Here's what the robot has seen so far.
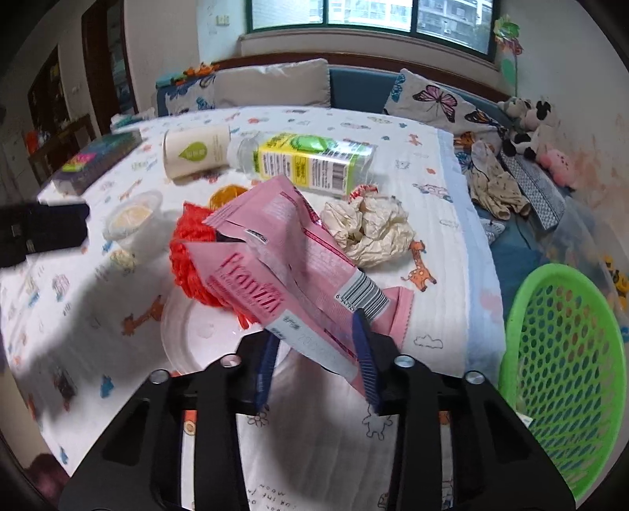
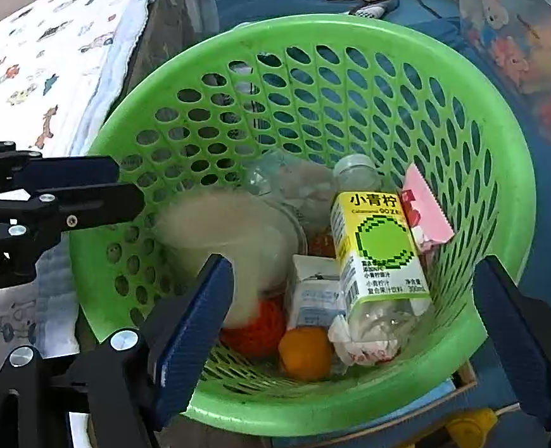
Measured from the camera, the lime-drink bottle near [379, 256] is twenty-six centimetres away.
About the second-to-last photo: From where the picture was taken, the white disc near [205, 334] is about fourteen centimetres away.
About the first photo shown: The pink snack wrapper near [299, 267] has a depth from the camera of eleven centimetres.
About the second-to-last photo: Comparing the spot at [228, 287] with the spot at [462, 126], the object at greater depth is the spot at [462, 126].
